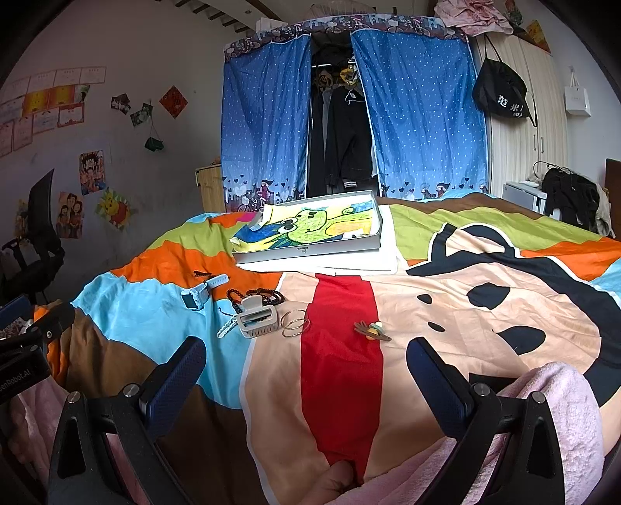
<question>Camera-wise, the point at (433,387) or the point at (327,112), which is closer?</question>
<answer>the point at (433,387)</answer>
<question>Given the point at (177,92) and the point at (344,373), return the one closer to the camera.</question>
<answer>the point at (344,373)</answer>
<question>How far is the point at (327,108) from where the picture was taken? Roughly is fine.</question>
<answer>112 cm</answer>
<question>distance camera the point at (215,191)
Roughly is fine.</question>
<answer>174 cm</answer>
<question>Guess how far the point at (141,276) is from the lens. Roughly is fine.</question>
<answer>53 cm</answer>
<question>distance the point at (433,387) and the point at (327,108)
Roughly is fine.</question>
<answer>143 cm</answer>
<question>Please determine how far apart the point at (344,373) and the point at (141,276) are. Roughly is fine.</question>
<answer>56 cm</answer>
